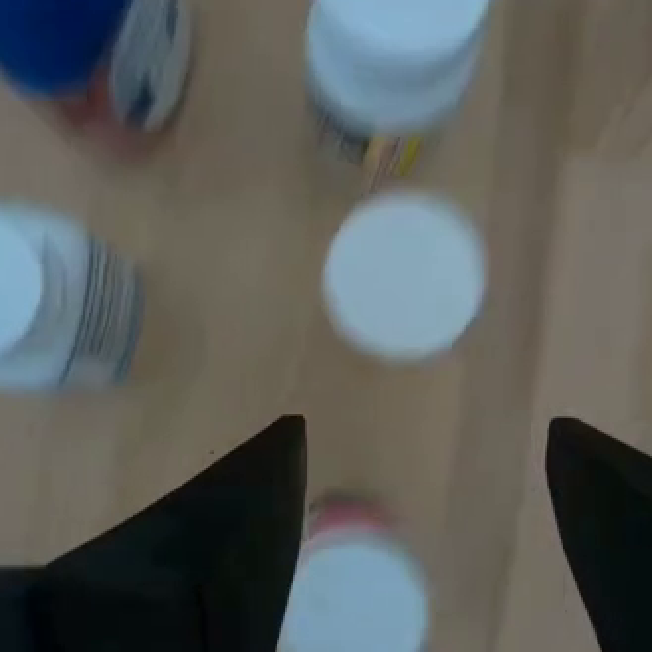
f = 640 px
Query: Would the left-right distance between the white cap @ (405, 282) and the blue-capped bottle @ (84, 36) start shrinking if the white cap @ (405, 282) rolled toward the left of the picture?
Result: Yes
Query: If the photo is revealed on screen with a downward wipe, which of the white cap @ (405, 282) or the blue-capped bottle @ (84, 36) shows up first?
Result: The blue-capped bottle
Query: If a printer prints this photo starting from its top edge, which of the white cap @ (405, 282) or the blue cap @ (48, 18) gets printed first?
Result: The blue cap
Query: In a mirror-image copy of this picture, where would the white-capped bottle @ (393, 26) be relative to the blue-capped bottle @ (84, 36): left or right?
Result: Left
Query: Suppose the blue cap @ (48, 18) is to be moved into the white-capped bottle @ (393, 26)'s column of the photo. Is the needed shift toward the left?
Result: No
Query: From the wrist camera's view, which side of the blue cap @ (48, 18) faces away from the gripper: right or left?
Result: Left
